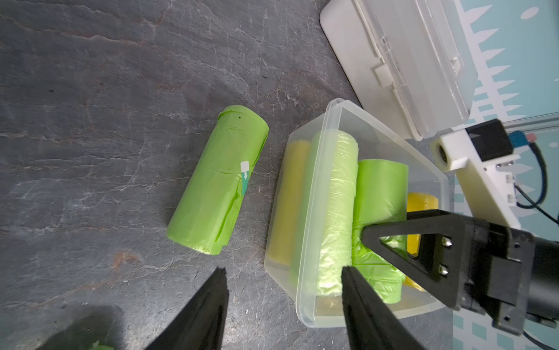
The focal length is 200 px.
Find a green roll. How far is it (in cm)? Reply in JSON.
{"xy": [206, 213], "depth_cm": 15.8}
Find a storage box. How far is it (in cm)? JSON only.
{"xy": [293, 249], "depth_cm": 17.6}
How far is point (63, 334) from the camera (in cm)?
14.0
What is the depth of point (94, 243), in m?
0.15
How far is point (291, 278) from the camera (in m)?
0.17
